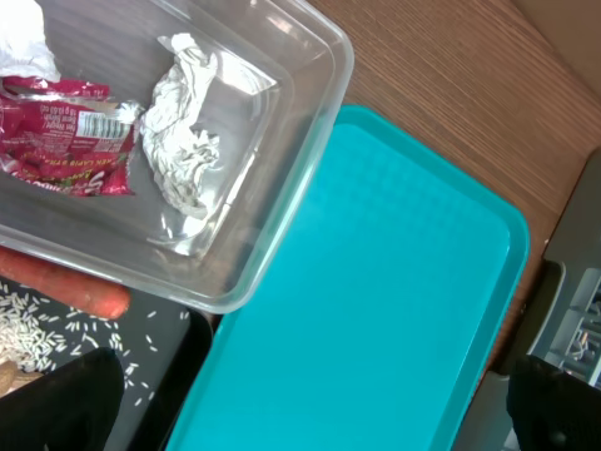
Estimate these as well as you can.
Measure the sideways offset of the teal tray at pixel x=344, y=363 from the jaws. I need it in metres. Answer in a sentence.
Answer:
It comes to 0.028 m to the right.
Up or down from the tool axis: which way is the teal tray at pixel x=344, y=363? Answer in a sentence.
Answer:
You'd move down.
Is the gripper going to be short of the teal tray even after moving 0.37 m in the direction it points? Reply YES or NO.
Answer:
NO
